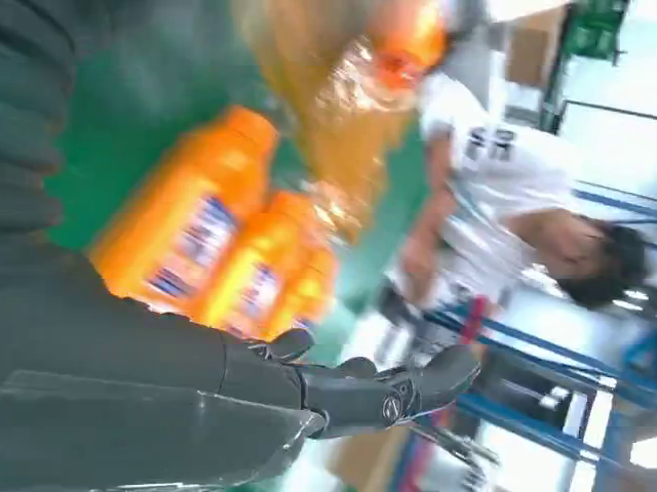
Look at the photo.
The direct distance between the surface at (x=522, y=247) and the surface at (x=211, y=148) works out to 99.8 cm.
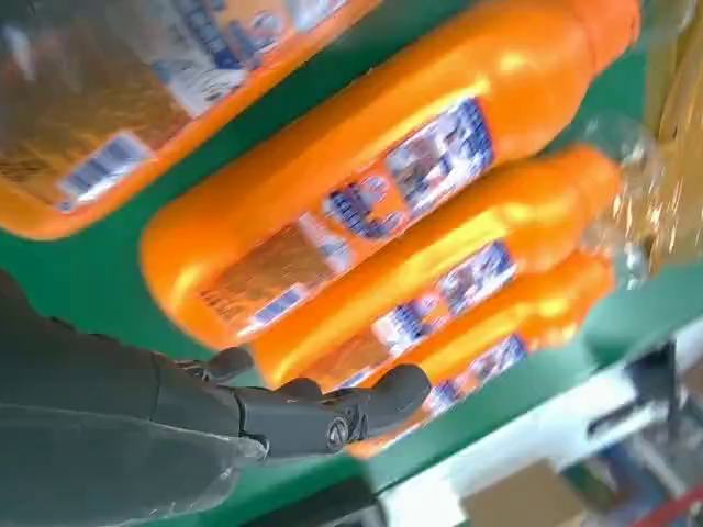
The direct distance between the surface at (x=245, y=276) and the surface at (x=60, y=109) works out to 10.7 cm.
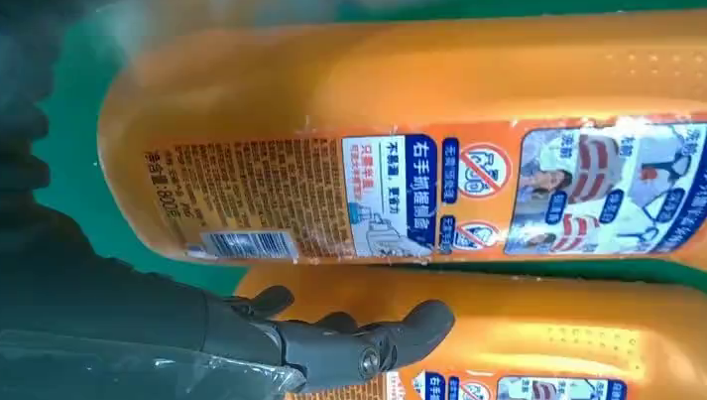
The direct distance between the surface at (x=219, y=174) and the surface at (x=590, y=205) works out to 10.5 cm.
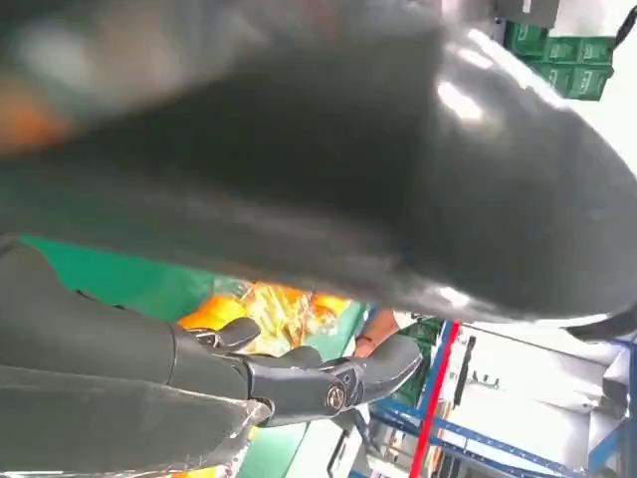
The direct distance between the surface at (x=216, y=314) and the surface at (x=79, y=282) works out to 13.8 cm.
